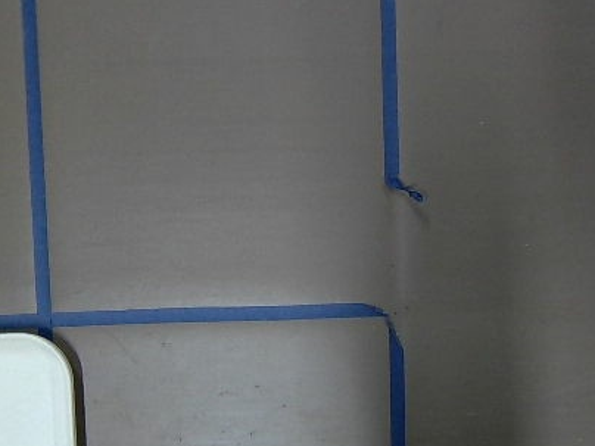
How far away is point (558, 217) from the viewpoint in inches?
17.69

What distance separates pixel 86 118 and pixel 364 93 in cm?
18.7

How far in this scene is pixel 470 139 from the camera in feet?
1.49

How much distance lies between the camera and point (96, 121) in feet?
1.56

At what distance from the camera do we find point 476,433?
17.79 inches

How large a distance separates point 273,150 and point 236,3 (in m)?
0.10

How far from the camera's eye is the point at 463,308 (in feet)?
1.49

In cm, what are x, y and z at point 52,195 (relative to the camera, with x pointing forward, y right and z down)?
(47.6, -16.4, -1.8)

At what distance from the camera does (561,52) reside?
45.1 cm

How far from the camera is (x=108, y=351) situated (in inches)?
18.59

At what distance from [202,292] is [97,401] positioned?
0.10m

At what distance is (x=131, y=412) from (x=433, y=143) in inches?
10.85

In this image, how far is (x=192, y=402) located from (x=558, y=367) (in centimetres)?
25.2

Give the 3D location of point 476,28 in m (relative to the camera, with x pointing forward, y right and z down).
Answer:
(0.455, 0.119, -0.130)

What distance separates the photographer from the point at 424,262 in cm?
45.6

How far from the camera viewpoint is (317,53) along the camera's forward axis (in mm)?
463

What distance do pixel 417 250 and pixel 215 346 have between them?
152mm

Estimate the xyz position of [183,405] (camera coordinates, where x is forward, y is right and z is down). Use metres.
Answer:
(0.468, -0.078, 0.125)
